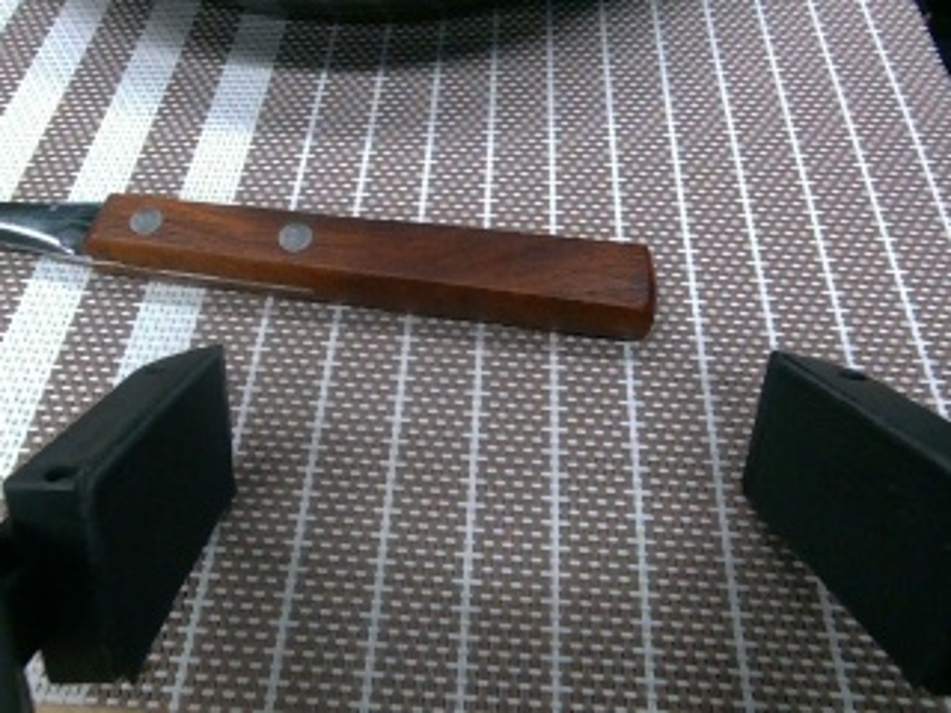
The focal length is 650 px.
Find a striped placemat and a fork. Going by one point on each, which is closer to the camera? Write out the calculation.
Striped placemat: at (509, 135), depth ≈ 13.6 cm
Fork: at (375, 265), depth ≈ 11.0 cm
Compare the depths: 11.0 < 13.6
Closer: fork
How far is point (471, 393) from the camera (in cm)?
10.8
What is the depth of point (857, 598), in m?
0.071
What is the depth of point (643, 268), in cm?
10.8
